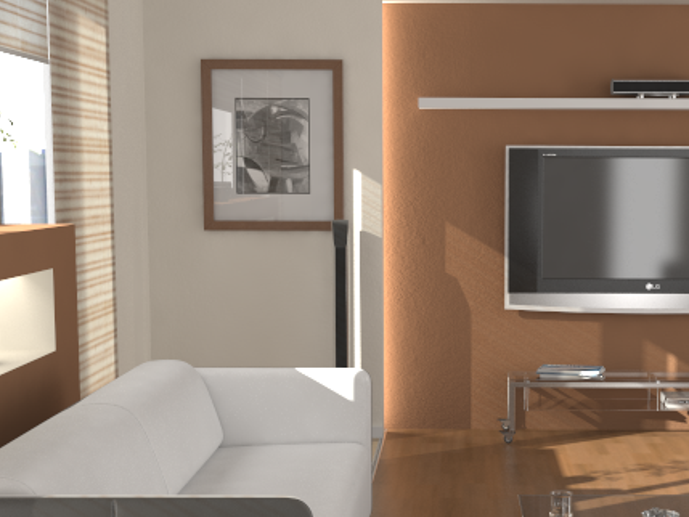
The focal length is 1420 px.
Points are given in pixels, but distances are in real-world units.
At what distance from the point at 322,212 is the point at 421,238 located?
0.59 metres

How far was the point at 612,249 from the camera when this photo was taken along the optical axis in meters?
7.61

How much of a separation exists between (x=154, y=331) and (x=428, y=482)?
6.36 feet

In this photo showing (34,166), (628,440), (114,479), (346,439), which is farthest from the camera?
(628,440)

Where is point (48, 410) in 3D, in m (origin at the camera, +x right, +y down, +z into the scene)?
(-1.10, 0.57, 5.44)

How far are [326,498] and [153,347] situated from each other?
3.33 m

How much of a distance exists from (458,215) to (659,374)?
1385mm

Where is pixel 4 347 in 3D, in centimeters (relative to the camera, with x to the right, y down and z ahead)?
(-129, 34, 555)

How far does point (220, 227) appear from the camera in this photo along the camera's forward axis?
24.9 feet

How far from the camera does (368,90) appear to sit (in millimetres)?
7508

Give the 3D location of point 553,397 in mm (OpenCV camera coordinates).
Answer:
(1152, 766, 7773)

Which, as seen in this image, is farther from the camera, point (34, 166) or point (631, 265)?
point (631, 265)

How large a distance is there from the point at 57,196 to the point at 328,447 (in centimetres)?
154

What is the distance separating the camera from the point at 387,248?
780cm

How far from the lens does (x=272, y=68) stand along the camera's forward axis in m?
7.52

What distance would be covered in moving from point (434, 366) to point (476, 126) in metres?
1.33

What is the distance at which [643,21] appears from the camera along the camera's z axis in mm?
7618

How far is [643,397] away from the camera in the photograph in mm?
7734

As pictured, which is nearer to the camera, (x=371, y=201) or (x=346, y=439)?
(x=346, y=439)

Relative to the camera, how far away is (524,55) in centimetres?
768

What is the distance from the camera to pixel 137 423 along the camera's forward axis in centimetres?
443

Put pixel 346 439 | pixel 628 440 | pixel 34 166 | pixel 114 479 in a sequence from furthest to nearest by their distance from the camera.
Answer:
1. pixel 628 440
2. pixel 34 166
3. pixel 346 439
4. pixel 114 479

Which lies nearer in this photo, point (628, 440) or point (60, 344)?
point (60, 344)
